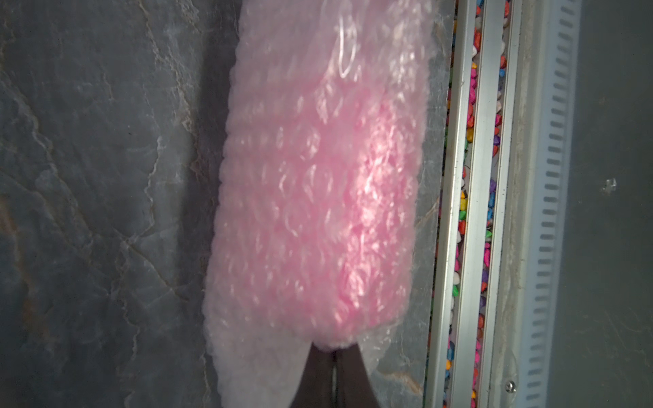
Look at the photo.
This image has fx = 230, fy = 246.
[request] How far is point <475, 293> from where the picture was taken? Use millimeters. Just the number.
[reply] 197
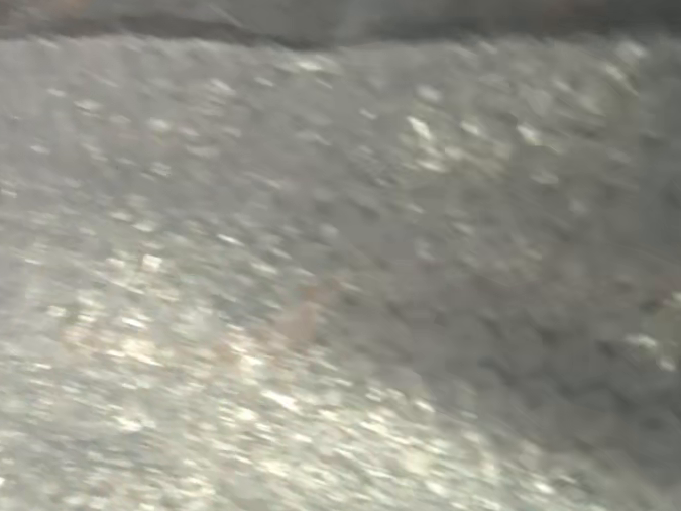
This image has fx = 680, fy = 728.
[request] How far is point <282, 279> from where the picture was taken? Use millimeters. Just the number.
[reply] 174
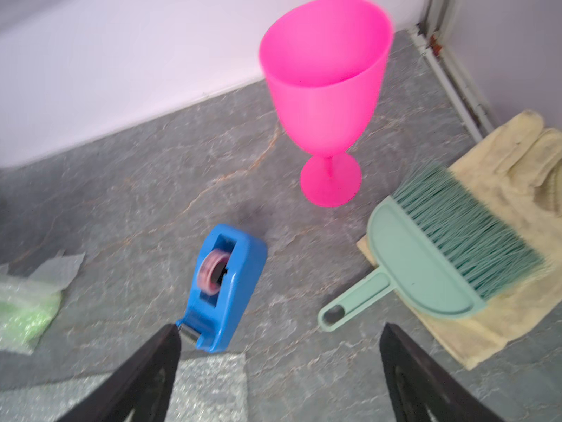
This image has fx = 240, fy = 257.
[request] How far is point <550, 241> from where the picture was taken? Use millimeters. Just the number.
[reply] 215
